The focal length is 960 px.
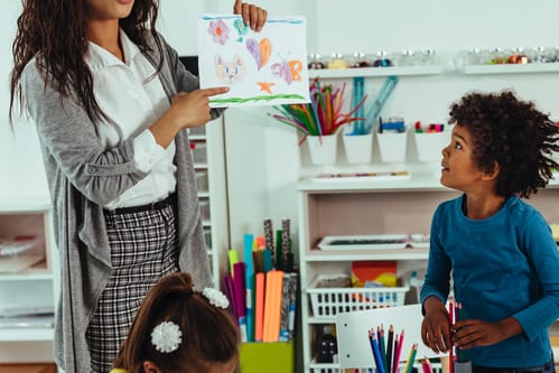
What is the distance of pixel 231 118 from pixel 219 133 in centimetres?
10

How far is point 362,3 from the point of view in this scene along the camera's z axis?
3929 millimetres

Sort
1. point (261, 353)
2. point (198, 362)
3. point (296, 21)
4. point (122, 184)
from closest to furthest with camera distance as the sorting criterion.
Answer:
point (198, 362) → point (122, 184) → point (296, 21) → point (261, 353)

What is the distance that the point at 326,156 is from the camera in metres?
3.88

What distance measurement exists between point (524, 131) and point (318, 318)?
1652mm

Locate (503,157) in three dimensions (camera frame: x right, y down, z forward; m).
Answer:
(0.52, -0.07, 2.18)

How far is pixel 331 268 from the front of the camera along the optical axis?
3901 mm

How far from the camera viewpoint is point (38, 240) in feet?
13.2

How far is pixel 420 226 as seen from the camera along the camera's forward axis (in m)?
3.96

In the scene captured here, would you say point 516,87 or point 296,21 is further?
point 516,87

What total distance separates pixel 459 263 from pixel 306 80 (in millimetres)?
591

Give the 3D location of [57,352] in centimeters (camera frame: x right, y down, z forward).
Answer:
(-46, 35, 208)

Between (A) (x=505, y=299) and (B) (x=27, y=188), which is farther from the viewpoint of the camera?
(B) (x=27, y=188)

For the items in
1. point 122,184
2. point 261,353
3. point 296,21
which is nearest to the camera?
point 122,184

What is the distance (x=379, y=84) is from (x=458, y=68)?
33 centimetres

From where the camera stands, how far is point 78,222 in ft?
6.73

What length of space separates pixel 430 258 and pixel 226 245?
62.5 inches

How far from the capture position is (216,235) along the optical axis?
3.68 m

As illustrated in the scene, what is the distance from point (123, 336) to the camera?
2.09 meters

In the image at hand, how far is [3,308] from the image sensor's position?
4.15 meters

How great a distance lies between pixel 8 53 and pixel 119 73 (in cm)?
223

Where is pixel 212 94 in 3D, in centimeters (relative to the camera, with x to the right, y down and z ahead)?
(-15, -21, 219)
